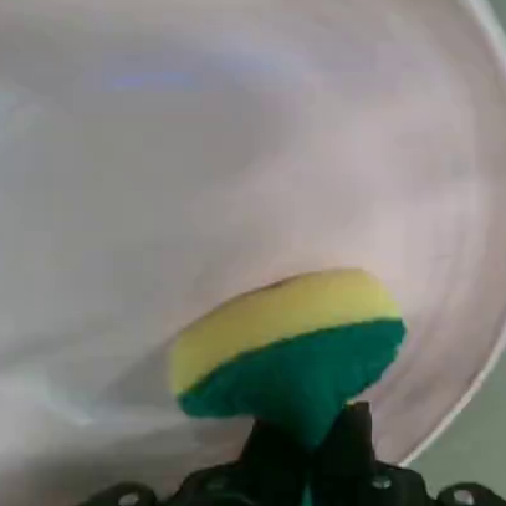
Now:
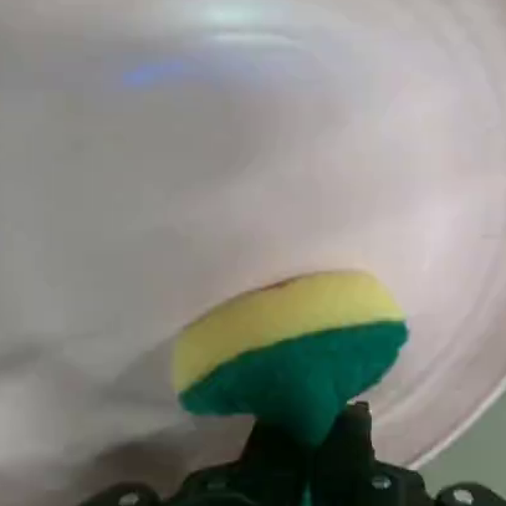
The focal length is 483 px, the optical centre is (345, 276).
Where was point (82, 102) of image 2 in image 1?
out of view
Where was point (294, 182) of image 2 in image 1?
[225, 210]
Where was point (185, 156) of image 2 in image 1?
[106, 188]
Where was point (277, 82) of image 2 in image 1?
[199, 111]
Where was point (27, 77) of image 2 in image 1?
out of view
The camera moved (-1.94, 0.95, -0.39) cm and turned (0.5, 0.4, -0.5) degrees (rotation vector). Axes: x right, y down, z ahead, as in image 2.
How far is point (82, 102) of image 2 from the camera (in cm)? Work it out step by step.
Same point in image 1: out of view, so can't triangulate
Estimated depth ≈ 10.9 cm
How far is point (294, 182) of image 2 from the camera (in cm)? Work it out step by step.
Same point in image 1: (225, 210)
Lens distortion: small
Corrected for the turn = (225, 210) rotated by (-0.5, -0.4, 0.5) degrees = (222, 213)
Disparity in x = 222 − 294 = -72 px
Pixels from centre = 222 − 345 = -123 px
Depth = (focal length × move right − pixels from centre × move ahead) ÷ disparity = (483 × (-1.94) − (-123) × (-0.39)) ÷ (-72) = (-937.02 − 47.97) ÷ (-72) = -984.99 ÷ (-72) = 13.7 cm
